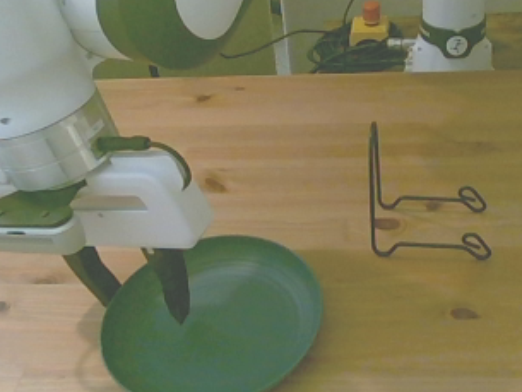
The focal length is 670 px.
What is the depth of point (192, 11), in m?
0.445
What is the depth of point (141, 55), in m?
0.459
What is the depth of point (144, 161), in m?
0.492
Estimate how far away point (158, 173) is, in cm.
48.7
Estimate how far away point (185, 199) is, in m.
0.504
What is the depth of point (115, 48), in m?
0.478
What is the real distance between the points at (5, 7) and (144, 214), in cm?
17.5
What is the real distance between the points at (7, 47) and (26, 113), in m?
0.049
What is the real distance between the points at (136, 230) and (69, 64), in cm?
13.7
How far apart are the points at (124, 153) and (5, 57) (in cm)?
10.5
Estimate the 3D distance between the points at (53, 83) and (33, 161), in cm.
5.9
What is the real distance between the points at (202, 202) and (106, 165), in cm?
7.7
